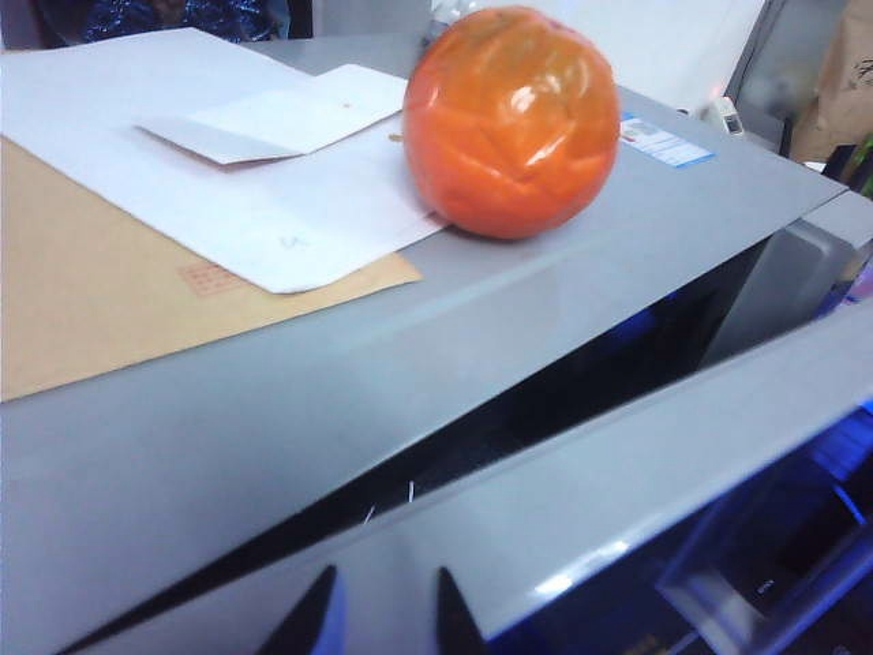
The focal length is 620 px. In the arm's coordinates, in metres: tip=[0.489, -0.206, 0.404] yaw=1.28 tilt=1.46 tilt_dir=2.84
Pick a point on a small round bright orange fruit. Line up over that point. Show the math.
Small round bright orange fruit: at (508, 122)
Spot straight below the gripper: (380, 649)
Error right in the picture ~ 0.023 m
Error up in the picture ~ 0.132 m
Picture right, in the arm's axes = (cos(yaw), sin(yaw)) = (cos(1.28), sin(1.28)) = (0.287, 0.958)
Picture up, in the arm's axes = (-sin(yaw), cos(yaw)) = (-0.958, 0.287)
Move = error right * picture right + error up * picture up = 0.023 * (0.287, 0.958) + 0.132 * (-0.958, 0.287) = (-0.120, 0.060) m
Target = tip + move = (0.489, -0.206) + (-0.120, 0.060) = (0.369, -0.146) m
Distance to move = sqrt((-0.120)**2 + 0.060**2) = 0.134 m
Lined up before moving (within 0.02 m)? 0.134 >= 0.02, so no
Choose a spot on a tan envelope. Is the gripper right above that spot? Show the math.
Tan envelope: at (111, 287)
Spot straight below the gripper: (380, 649)
Error right in the picture ~ -0.083 m
Error up in the picture ~ 0.090 m
Picture right, in the arm's axes = (cos(yaw), sin(yaw)) = (cos(1.28), sin(1.28)) = (0.287, 0.958)
Picture up, in the arm's axes = (-sin(yaw), cos(yaw)) = (-0.958, 0.287)
Move = error right * picture right + error up * picture up = -0.083 * (0.287, 0.958) + 0.090 * (-0.958, 0.287) = (-0.110, -0.054) m
Target = tip + move = (0.489, -0.206) + (-0.110, -0.054) = (0.379, -0.260) m
Distance to move = sqrt((-0.110)**2 + (-0.054)**2) = 0.123 m
Lined up (within 0.02 m)? 0.123 >= 0.02, so no
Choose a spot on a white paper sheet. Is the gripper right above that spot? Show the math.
White paper sheet: at (261, 179)
Spot straight below the gripper: (380, 649)
Error right in the picture ~ -0.061 m
Error up in the picture ~ 0.164 m
Picture right, in the arm's axes = (cos(yaw), sin(yaw)) = (cos(1.28), sin(1.28)) = (0.287, 0.958)
Picture up, in the arm's axes = (-sin(yaw), cos(yaw)) = (-0.958, 0.287)
Move = error right * picture right + error up * picture up = -0.061 * (0.287, 0.958) + 0.164 * (-0.958, 0.287) = (-0.175, -0.011) m
Target = tip + move = (0.489, -0.206) + (-0.175, -0.011) = (0.314, -0.217) m
Distance to move = sqrt((-0.175)**2 + (-0.011)**2) = 0.175 m
Lined up (within 0.02 m)? 0.175 >= 0.02, so no
